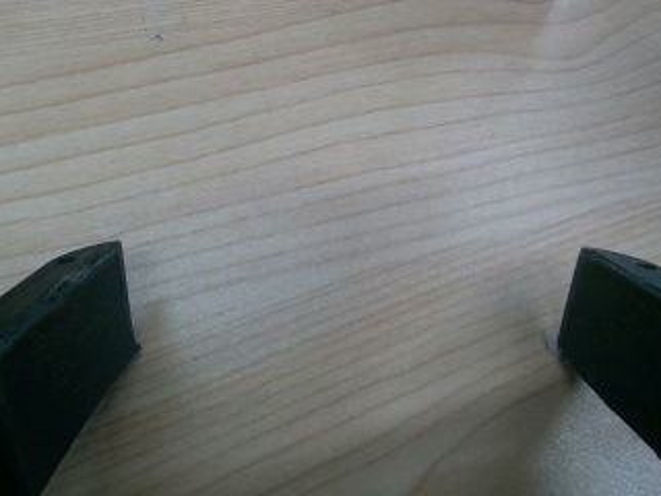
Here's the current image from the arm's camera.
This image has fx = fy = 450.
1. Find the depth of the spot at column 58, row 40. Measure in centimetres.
About 13.1 centimetres.
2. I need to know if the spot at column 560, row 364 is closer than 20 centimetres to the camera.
yes
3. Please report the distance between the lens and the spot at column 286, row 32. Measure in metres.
About 0.138 metres from the camera.
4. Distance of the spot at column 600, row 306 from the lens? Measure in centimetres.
Depth: 8.0 centimetres.
